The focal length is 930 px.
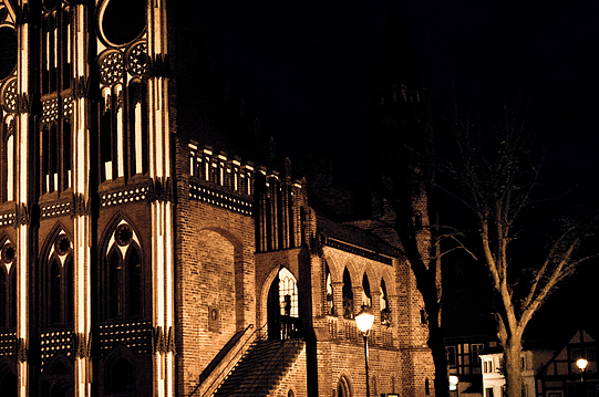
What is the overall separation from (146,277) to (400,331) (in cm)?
1390

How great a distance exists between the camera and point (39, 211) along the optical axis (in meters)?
37.7

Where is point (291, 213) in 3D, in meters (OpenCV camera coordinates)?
(-0.31, 0.62, 37.23)

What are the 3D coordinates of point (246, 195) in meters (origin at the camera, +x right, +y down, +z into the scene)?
(-2.20, -0.14, 38.70)

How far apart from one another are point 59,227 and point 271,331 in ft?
31.9

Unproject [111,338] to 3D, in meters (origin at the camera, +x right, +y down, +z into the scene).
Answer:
(-7.06, 5.27, 35.04)

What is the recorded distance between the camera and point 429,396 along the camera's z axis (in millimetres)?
42712

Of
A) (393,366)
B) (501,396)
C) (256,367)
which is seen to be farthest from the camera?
(501,396)

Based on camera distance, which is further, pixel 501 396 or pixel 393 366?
pixel 501 396

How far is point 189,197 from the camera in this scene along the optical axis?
35.2m

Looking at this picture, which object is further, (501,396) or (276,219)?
(501,396)

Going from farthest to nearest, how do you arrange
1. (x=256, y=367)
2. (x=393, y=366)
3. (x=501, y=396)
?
(x=501, y=396), (x=393, y=366), (x=256, y=367)

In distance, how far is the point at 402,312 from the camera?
43.7 m

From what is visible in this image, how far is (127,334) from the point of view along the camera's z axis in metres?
34.8

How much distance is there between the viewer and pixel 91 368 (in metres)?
35.0

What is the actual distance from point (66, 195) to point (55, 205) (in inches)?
27.1

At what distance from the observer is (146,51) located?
119 feet

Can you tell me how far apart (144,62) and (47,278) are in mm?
9409

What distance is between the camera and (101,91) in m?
37.4

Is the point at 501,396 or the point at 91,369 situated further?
the point at 501,396

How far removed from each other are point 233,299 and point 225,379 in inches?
147

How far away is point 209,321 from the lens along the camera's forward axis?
35882mm

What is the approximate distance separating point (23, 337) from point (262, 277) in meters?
9.68
